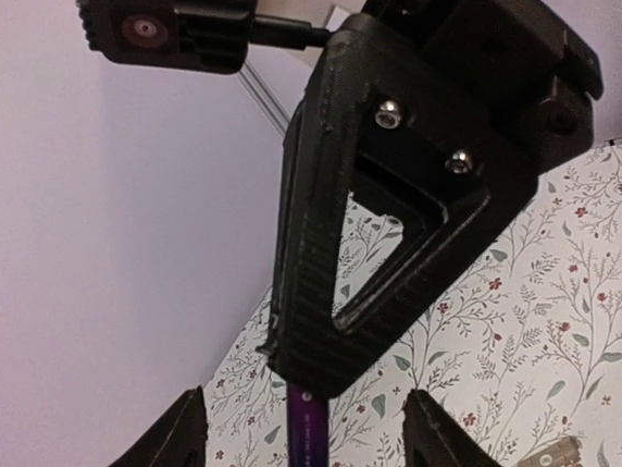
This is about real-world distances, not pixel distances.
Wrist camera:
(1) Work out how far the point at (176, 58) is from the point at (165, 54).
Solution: Approx. 0.4 cm
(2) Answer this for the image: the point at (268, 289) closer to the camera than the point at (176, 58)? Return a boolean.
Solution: False
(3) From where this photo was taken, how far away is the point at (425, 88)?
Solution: Approx. 8.0 cm
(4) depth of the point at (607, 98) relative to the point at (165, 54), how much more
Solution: Approx. 36.6 cm
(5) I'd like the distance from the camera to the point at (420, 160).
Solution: Approx. 8.8 cm
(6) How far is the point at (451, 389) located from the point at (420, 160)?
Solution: Approx. 36.3 cm
